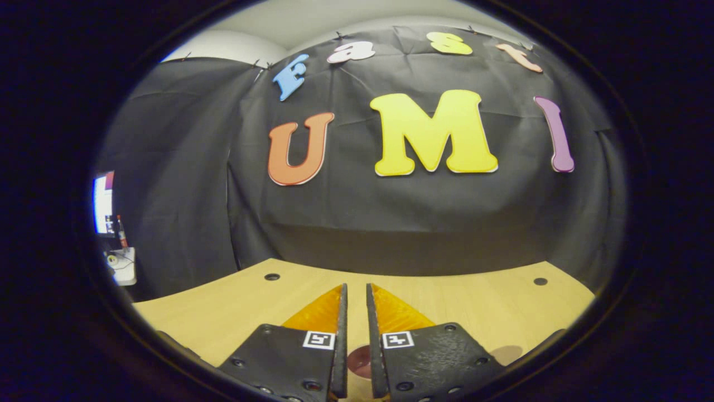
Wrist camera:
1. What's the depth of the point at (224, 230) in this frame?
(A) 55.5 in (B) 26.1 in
(B) 26.1 in
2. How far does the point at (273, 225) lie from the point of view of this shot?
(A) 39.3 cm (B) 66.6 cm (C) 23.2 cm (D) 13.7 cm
(B) 66.6 cm
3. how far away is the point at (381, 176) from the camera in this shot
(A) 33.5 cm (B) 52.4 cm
(B) 52.4 cm
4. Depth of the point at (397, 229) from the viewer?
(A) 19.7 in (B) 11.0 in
(A) 19.7 in
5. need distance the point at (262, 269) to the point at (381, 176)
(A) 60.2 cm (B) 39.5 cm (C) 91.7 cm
(A) 60.2 cm
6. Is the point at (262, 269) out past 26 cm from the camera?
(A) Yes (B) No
(A) Yes
